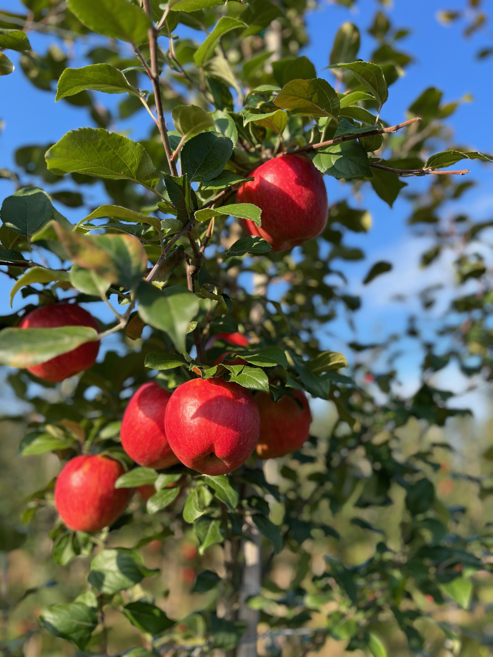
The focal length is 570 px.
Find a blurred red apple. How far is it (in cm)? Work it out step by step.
Location: (68, 358)
Endpoints: (56, 303), (68, 376)
Apparent size = √((68 − 56)² + (376 − 303)²) = 74 px
Physical size ≈ 7.5 cm
Distance from the camera = focal length × physical size ÷ apparent size = 570 × 7.5 ÷ 74 = 57.8 cm
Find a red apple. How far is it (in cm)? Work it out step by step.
Location: (212, 425)
Endpoints: (187, 381), (236, 467)
Apparent size = √((236 − 187)² + (467 − 381)²) = 99 px
Physical size ≈ 7.8 cm
Distance from the camera = focal length × physical size ÷ apparent size = 570 × 7.8 ÷ 99 = 44.9 cm
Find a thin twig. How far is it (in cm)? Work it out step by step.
Location: (353, 136)
Endpoints: (288, 152), (420, 120)
Apparent size = √((420 − 288)² + (152 − 120)²) = 136 px
Physical size ≈ 10.6 cm
Distance from the camera = focal length × physical size ÷ apparent size = 570 × 10.6 ÷ 136 = 44.4 cm
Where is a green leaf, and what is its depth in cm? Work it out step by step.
Location: (101, 155)
Endpoints: (52, 146), (154, 167)
Apparent size = √((154 − 52)² + (167 − 146)²) = 104 px
Physical size ≈ 7.5 cm
Distance from the camera = focal length × physical size ÷ apparent size = 570 × 7.5 ÷ 104 = 41.1 cm
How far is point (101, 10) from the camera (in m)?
0.35
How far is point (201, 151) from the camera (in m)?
0.44
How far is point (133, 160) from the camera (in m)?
0.43
